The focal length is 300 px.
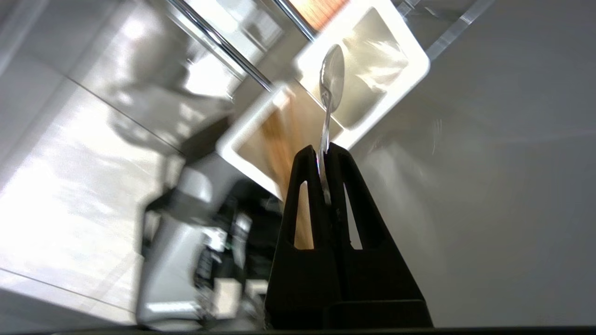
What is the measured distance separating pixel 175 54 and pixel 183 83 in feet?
0.225

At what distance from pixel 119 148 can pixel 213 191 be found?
34.9 cm

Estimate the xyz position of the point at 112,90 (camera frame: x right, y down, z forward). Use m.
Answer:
(-0.450, -0.196, 0.731)

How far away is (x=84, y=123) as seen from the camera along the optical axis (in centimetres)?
74.5

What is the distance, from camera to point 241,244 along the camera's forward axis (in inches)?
29.41

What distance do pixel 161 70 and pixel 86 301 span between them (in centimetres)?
83.3

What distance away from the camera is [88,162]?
2.597 ft

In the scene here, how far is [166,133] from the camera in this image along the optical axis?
2.605 feet

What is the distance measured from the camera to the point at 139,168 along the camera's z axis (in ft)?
2.700

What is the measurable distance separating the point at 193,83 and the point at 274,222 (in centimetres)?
40.2

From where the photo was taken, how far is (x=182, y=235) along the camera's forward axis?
661 mm

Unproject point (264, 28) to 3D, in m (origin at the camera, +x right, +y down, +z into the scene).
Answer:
(-0.080, -0.350, 0.740)

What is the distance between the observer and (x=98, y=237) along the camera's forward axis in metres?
0.901

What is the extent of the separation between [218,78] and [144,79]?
17.8 centimetres

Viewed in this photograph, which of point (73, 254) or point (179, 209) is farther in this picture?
point (73, 254)

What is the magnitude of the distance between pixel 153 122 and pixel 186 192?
0.270 metres

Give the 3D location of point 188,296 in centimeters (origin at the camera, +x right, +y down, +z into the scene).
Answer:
(-26.8, 30.9, 73.8)

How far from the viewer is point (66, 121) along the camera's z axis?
2.413 ft

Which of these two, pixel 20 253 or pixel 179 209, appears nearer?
pixel 179 209

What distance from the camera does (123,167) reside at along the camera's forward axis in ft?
2.673
